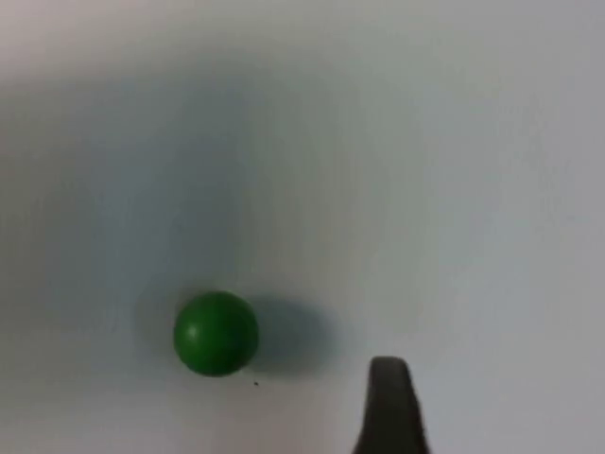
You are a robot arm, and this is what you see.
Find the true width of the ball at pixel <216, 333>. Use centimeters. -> 4.3 centimeters
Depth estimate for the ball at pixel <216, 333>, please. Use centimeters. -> 28.5 centimeters
